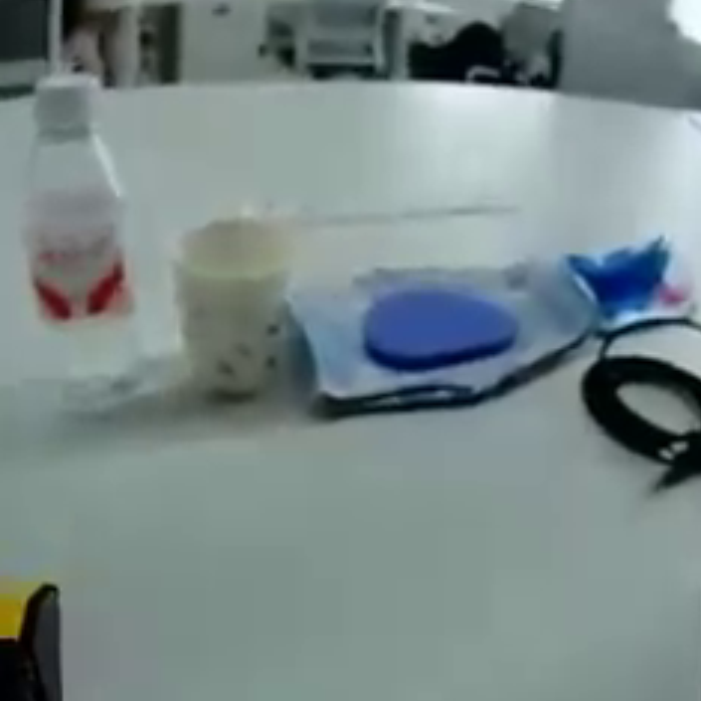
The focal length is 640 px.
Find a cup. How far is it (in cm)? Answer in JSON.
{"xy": [225, 368], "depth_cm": 34.2}
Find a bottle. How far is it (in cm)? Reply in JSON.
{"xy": [73, 213], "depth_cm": 26.7}
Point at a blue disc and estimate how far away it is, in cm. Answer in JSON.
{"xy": [425, 329], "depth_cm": 41.0}
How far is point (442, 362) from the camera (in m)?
0.394
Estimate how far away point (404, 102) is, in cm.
102.6
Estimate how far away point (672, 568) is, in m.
0.274
